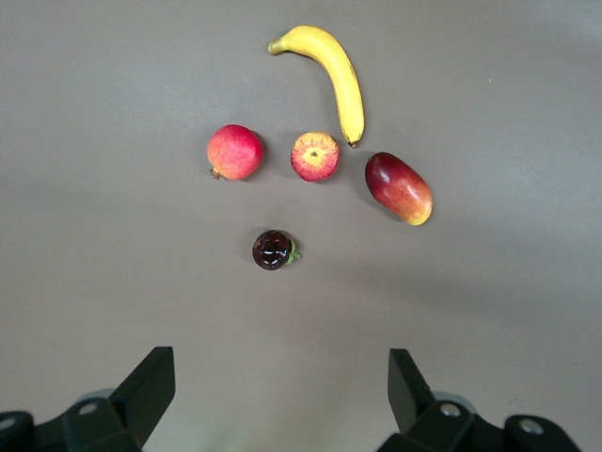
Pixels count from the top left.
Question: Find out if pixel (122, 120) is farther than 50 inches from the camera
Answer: nope

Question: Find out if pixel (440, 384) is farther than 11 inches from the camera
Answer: yep

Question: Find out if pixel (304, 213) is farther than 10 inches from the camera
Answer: yep

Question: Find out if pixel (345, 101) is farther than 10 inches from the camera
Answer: yep

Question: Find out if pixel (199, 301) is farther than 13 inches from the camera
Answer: yep

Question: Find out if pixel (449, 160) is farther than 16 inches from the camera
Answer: yep

